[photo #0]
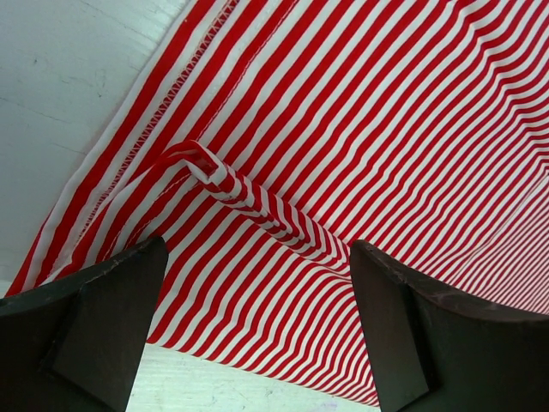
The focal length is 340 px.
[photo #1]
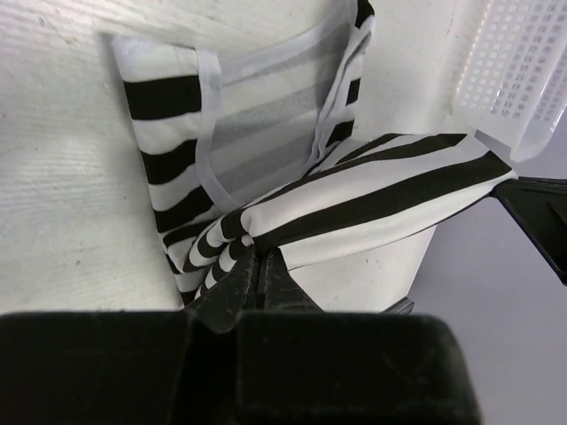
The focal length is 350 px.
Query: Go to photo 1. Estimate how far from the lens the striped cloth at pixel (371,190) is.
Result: 18.0cm.
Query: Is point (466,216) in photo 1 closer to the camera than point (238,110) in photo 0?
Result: No.
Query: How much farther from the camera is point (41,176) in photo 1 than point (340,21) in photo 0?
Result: 2.9cm.
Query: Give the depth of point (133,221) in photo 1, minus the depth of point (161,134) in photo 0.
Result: 8.2cm.
